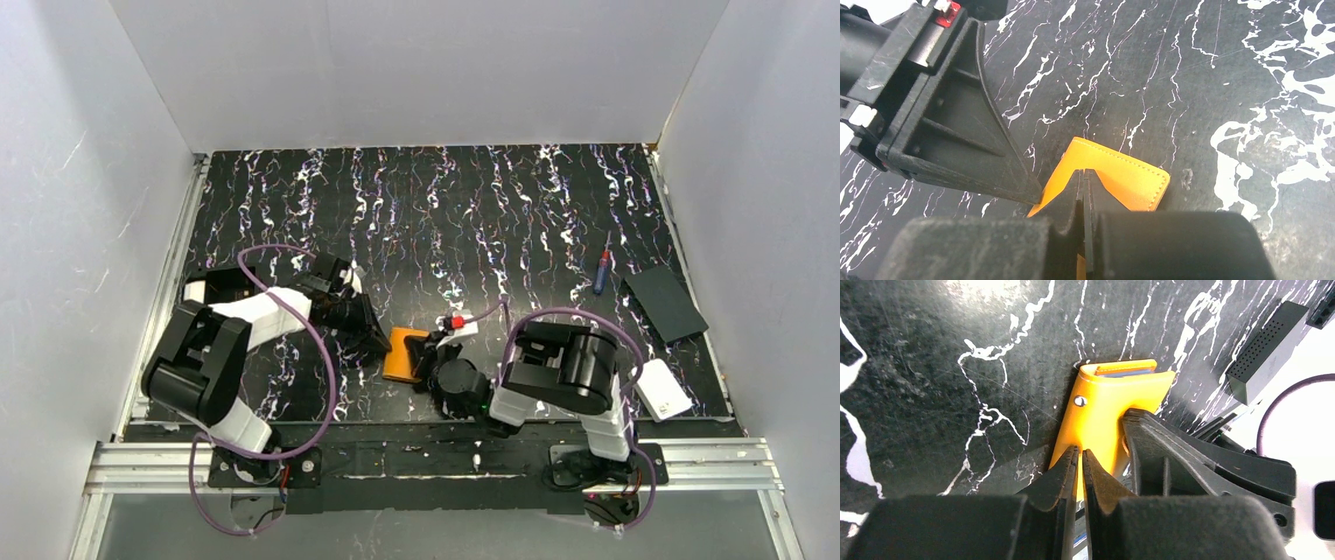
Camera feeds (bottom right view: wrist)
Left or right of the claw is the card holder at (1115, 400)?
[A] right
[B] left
A
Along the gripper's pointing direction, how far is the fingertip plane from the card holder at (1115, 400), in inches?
0.6 in
